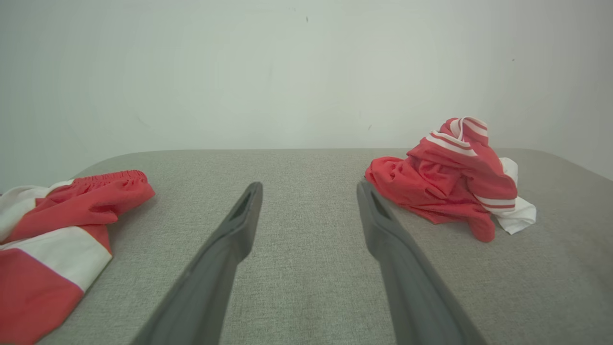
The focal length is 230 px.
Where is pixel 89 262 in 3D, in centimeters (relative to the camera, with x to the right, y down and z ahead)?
(-19.8, 7.1, 20.0)

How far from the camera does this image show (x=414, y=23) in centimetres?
53.7

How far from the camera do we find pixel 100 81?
513mm

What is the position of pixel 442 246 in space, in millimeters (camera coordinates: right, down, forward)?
(148, 69, 251)

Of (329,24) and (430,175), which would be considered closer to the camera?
(430,175)

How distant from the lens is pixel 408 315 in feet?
0.20

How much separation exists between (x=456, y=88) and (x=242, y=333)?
747 millimetres

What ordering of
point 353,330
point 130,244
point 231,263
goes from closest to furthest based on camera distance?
point 231,263 < point 353,330 < point 130,244

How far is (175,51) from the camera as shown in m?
0.51

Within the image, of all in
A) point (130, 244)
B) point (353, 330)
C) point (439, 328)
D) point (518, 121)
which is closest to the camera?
point (439, 328)

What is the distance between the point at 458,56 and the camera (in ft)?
1.92

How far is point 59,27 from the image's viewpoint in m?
0.45

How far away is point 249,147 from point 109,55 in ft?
1.21

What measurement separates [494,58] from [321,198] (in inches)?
26.29

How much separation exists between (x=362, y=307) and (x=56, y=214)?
284 millimetres

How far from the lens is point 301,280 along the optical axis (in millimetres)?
213

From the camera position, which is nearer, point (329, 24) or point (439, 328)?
point (439, 328)

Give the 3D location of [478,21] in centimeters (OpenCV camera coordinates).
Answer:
(42.6, -40.4, 55.0)

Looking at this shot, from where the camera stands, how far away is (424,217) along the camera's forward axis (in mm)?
286

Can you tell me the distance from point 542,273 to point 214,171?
0.43 meters

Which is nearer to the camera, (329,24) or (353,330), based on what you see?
(353,330)

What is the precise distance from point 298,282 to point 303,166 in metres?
0.22

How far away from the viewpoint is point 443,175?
0.26 m
